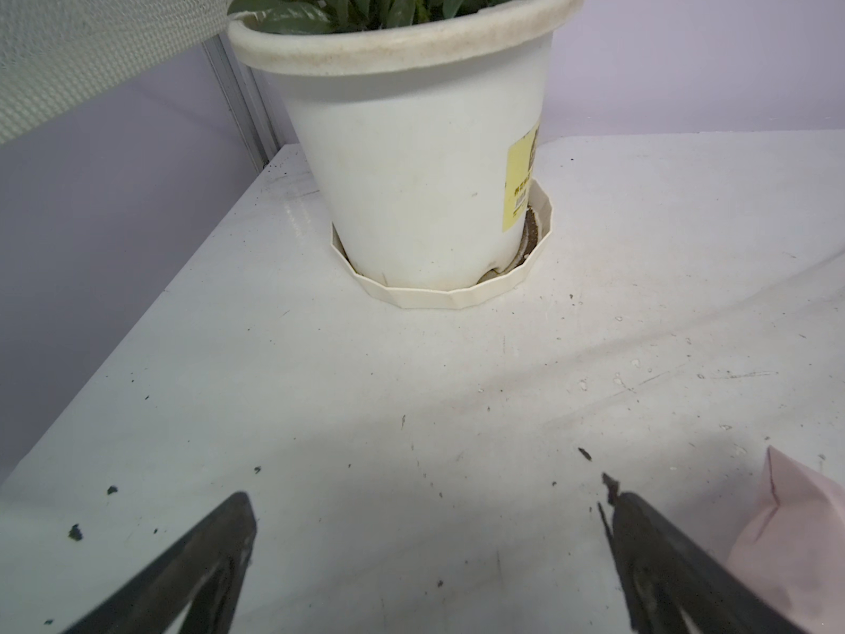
The pink sleeve seen at (819,542) — how much sideways and how much up or down to line up (millimeters)? Use a full sentence.
In the plane at right angles to the fingers, the tool must move to align with the pink sleeve seen at (819,542) by 113 millimetres right and 17 millimetres down.
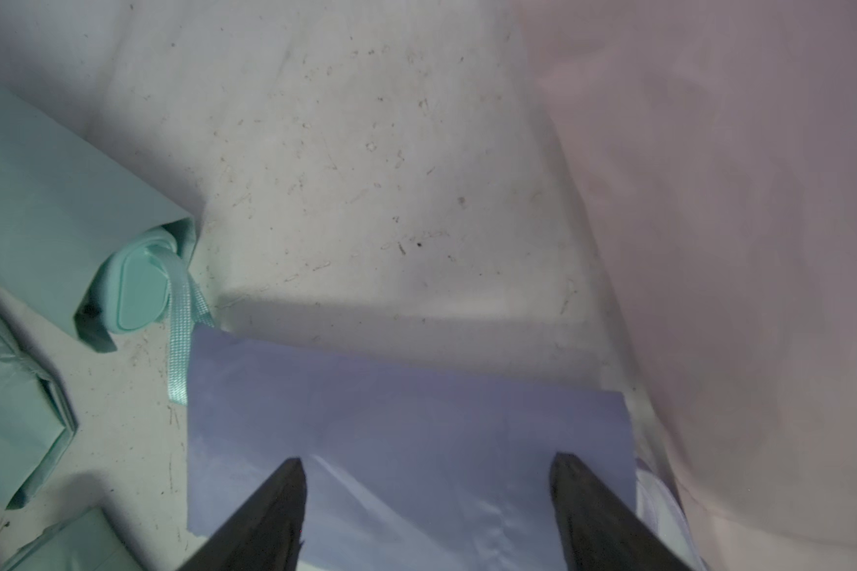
The mint handle seen at (139,284) — how much sideways and how much up or down to line up (millimeters)? Use a full sentence.
In the plane at right angles to the fingers, the tool must move to align with the mint handle seen at (139,284) by 127 millimetres left and 26 millimetres up.
